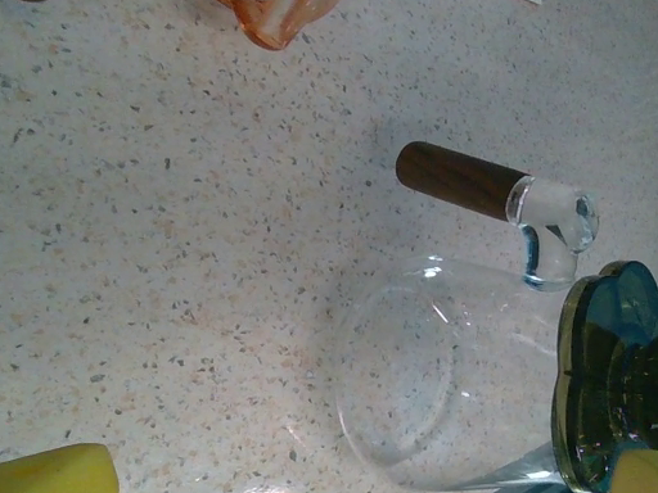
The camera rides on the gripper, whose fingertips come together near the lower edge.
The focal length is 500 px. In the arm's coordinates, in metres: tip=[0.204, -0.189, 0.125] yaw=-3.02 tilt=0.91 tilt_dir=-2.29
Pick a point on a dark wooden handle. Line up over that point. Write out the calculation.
Dark wooden handle: pixel (459, 179)
Where the gripper would land: (140, 406)
Error right in the picture ≈ 0.102 m
Error up in the picture ≈ 0.089 m
Picture right, in the arm's axes = (cos(yaw), sin(yaw)) = (cos(-3.02), sin(-3.02)) = (-0.993, -0.121)
Picture up, in the arm's axes = (-sin(yaw), cos(yaw)) = (0.121, -0.993)
Move = error right × picture right + error up × picture up = 0.102 × (-0.993, -0.121) + 0.089 × (0.121, -0.993) = (-0.091, -0.101) m
Target = tip + move = (0.204, -0.189) + (-0.091, -0.101) = (0.113, -0.290) m
Length of the move = √((-0.091)² + (-0.101)²) = 0.136 m
Already lined up (within 0.02 m)? 0.136 ≥ 0.02, so no
